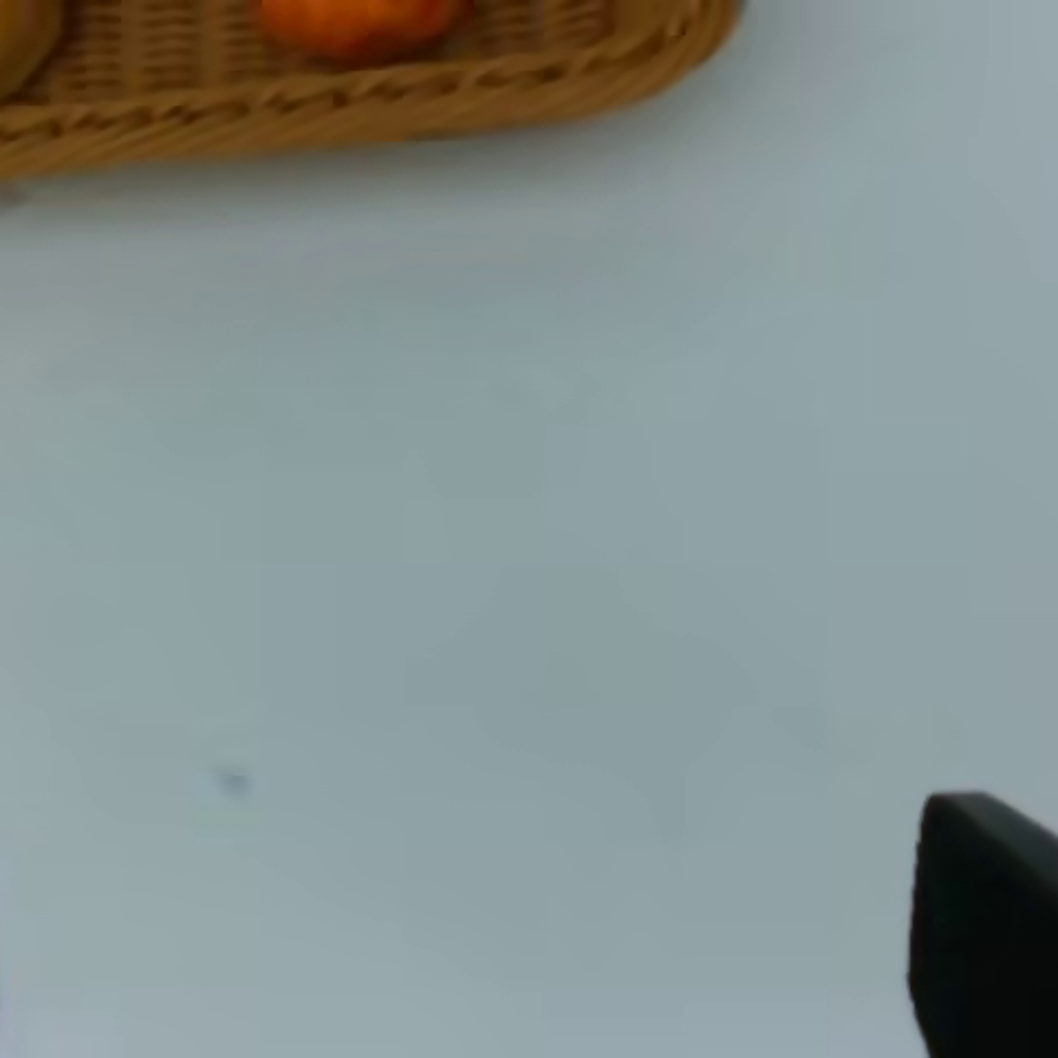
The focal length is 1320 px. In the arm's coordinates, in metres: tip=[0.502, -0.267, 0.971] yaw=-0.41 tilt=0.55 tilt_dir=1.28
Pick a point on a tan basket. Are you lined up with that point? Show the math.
Tan basket: pixel (252, 122)
Where the gripper would land: (481, 789)
Offset right in the picture ~ -0.055 m
Offset up in the picture ~ 0.168 m
Picture right, in the arm's axes = (cos(yaw), sin(yaw)) = (cos(-0.41), sin(-0.41)) = (0.917, -0.399)
Picture up, in the arm's axes = (-sin(yaw), cos(yaw)) = (0.399, 0.917)
Move = offset right * picture right + offset up * picture up = -0.055 * (0.917, -0.399) + 0.168 * (0.399, 0.917) = (0.017, 0.176) m
New position = tip + move = (0.502, -0.267) + (0.017, 0.176) = (0.519, -0.091) m
Distance to move = sqrt(0.017**2 + 0.176**2) = 0.177 m
Lined up (within 0.02 m)? 0.177 >= 0.02, so no
